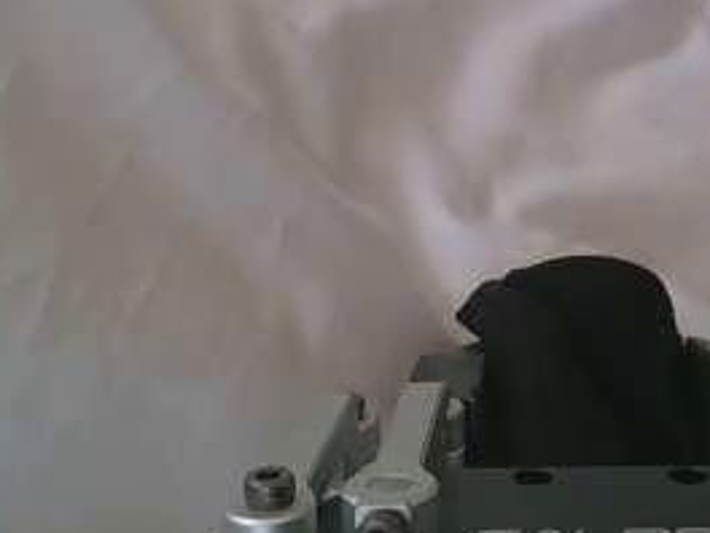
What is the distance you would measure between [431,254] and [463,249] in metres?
0.01

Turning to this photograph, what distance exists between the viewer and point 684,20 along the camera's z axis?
0.44m

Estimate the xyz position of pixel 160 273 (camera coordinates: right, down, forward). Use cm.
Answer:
(-2.9, 0.1, 17.1)

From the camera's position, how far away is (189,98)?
0.20 meters

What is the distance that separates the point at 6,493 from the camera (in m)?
0.13

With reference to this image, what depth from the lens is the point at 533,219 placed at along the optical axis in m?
0.26

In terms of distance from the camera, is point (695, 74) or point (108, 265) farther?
point (695, 74)

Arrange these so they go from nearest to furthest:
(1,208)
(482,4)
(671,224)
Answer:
(1,208)
(671,224)
(482,4)

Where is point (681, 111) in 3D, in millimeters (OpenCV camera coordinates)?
(116, -54, 364)

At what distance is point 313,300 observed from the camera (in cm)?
19.1

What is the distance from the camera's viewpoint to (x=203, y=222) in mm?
185

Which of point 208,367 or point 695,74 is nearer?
point 208,367

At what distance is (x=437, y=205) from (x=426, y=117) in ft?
0.12

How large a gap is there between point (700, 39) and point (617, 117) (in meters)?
0.13

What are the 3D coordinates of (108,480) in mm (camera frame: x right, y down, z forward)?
(-30, 26, 143)

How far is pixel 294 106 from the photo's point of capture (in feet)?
0.76

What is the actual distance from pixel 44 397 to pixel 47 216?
0.097 feet

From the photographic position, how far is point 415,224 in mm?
228

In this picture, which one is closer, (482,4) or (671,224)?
(671,224)

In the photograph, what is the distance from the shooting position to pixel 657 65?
38.4 cm

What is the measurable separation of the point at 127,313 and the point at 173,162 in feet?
0.12

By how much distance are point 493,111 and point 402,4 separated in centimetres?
4.1

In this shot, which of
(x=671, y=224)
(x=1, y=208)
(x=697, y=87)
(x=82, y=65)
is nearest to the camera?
(x=1, y=208)
